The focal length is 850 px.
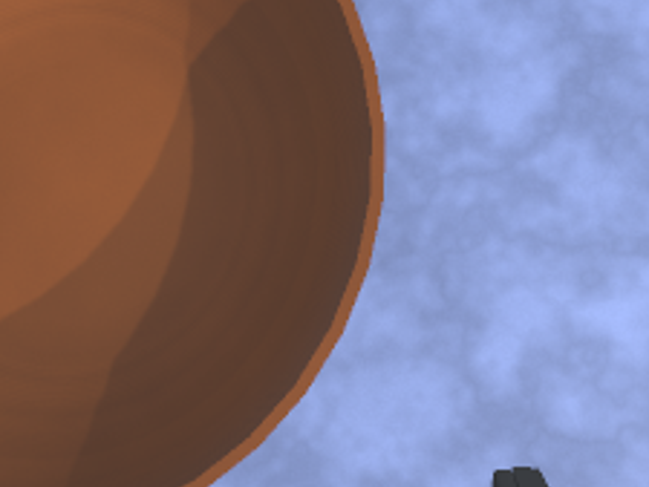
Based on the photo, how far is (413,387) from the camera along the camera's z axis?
0.725 ft

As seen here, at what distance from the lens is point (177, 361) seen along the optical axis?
0.220 metres

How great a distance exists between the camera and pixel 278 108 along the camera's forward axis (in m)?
0.222

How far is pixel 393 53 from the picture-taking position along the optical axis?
0.766ft

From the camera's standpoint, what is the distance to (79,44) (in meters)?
0.241

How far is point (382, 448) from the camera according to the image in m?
0.220

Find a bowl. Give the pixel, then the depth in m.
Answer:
(30, 177), 0.237 m

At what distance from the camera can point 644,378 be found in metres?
0.214
